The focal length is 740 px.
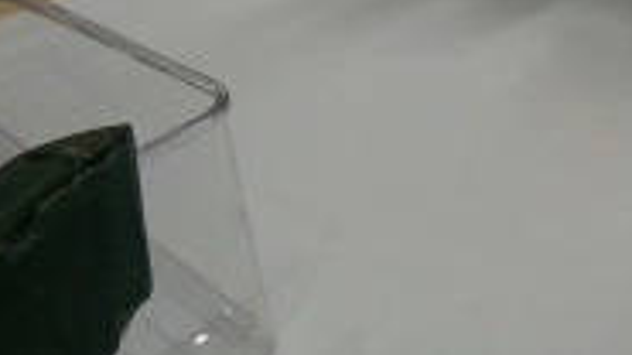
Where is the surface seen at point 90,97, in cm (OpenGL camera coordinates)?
(-6.3, 2.3, -22.3)

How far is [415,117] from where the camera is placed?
295 mm

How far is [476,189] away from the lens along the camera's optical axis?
25.3 centimetres

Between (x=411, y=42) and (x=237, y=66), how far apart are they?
0.082 meters

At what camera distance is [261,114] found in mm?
311

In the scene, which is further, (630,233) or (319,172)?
(319,172)

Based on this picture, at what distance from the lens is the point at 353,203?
0.256m

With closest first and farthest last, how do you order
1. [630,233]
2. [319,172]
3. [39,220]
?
[39,220]
[630,233]
[319,172]

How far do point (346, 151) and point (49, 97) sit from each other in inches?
3.98

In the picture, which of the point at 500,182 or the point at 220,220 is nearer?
the point at 220,220

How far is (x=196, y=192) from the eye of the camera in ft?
0.538

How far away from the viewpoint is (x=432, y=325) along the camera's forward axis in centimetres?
20.6

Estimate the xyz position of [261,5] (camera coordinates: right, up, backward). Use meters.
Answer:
(-0.028, 0.093, -0.405)

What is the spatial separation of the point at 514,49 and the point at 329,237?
149 millimetres

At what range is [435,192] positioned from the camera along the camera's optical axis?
25.5cm

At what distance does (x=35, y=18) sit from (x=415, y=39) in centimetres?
18.1

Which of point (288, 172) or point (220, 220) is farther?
point (288, 172)

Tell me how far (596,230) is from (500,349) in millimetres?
59

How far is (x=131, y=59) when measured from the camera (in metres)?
0.190

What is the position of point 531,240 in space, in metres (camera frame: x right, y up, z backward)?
(0.068, -0.020, -0.228)

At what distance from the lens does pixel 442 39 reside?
35.2 centimetres

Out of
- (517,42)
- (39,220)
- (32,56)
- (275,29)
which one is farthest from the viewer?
(275,29)

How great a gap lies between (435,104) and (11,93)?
0.157m
